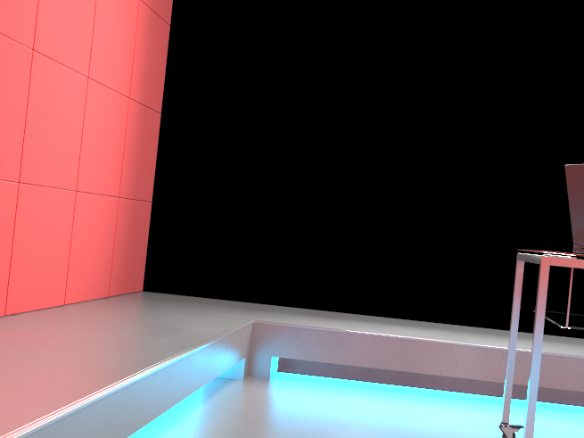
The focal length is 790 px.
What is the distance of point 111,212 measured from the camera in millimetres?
3955

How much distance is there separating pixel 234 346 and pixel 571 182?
59.5 inches

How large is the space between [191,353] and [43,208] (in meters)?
1.04

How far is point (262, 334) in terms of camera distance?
3.59 m

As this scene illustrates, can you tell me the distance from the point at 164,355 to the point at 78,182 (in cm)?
132

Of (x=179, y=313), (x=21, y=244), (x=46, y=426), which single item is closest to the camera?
(x=46, y=426)

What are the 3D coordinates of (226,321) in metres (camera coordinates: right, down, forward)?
(-0.28, 0.45, 3.49)

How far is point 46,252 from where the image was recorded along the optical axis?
10.9 feet

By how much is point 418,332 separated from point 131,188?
166 cm

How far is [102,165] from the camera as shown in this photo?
3783 mm

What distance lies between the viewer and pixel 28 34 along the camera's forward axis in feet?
9.86

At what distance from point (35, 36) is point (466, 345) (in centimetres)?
216

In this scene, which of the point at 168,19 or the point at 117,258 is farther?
the point at 168,19

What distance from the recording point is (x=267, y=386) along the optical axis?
3.39 m

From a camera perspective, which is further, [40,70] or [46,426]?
[40,70]

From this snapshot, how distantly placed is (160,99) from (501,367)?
2367 mm

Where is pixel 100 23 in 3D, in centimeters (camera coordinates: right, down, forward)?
(-85, -87, 361)

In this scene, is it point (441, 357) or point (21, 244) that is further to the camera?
point (441, 357)

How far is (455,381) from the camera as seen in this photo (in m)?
3.64

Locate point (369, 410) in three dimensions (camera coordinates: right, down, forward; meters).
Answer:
(0.31, 0.75, 3.09)

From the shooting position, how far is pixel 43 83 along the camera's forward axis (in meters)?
3.15

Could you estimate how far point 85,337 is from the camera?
2.71 meters

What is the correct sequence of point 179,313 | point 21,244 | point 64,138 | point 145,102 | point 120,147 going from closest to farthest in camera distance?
1. point 21,244
2. point 64,138
3. point 179,313
4. point 120,147
5. point 145,102
